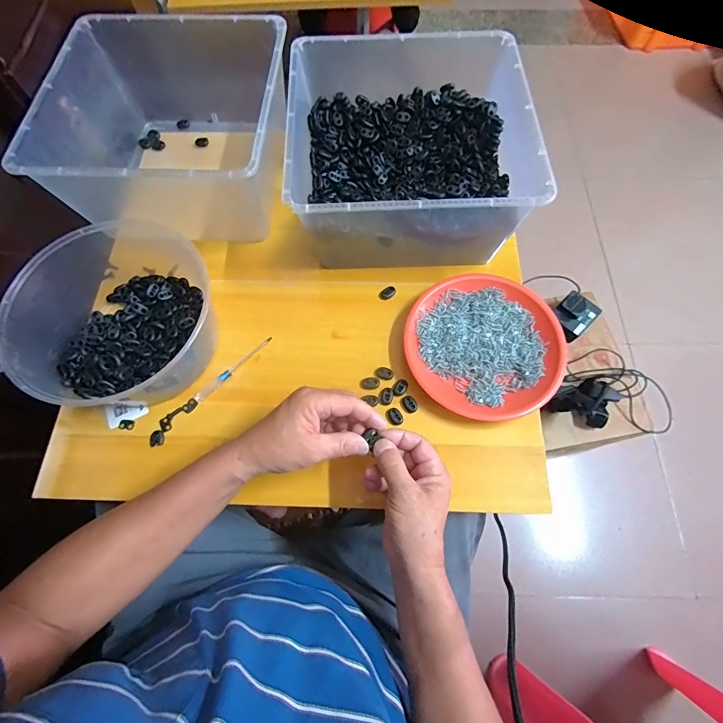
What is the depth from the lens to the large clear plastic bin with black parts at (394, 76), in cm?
52.8
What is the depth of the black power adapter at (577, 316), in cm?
78.2
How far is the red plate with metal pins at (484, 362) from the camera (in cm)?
48.9
